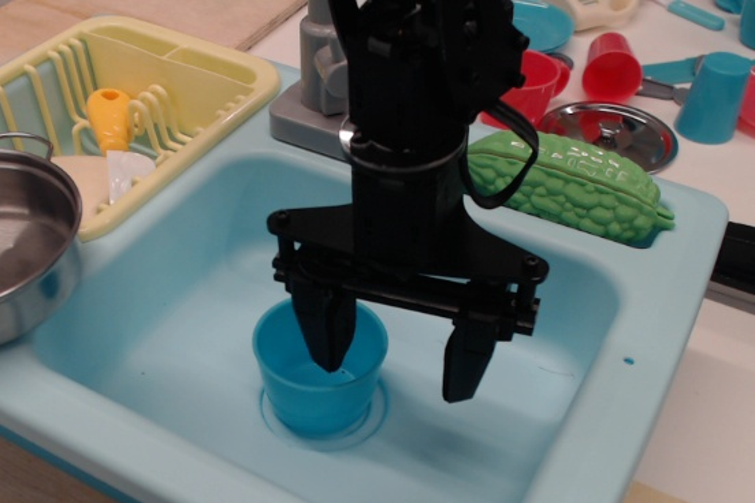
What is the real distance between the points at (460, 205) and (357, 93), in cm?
7.3
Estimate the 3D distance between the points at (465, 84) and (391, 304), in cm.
9.8
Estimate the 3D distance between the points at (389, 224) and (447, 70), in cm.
6.2
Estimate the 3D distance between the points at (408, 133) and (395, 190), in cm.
2.4
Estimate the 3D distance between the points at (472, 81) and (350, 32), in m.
0.038
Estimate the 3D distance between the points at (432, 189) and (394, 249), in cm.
2.9
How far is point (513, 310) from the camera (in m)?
0.292
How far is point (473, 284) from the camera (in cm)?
30.2
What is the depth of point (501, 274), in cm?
27.9
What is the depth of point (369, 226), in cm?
28.0
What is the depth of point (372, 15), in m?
0.245
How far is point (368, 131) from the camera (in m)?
0.258
